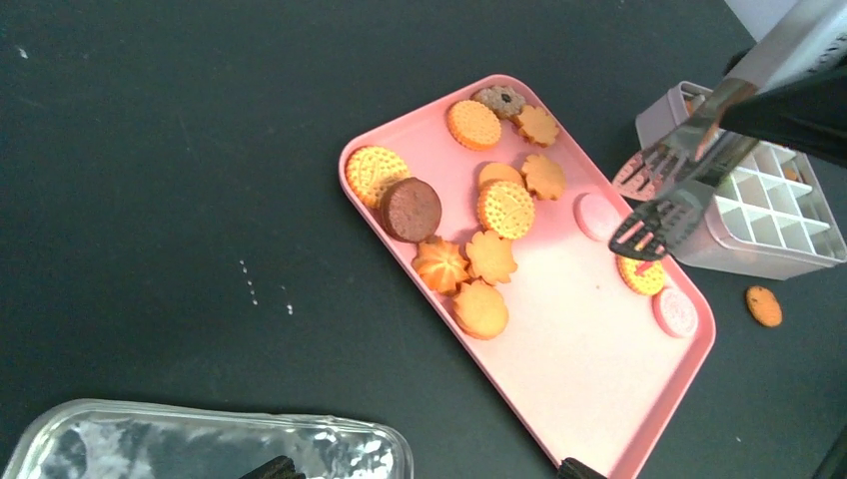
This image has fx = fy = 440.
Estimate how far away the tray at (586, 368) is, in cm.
33.6
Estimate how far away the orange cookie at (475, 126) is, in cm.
36.3
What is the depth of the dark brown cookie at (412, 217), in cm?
29.3
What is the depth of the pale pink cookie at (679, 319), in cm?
37.2
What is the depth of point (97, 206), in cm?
24.5
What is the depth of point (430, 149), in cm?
34.7
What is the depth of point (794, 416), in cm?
38.9
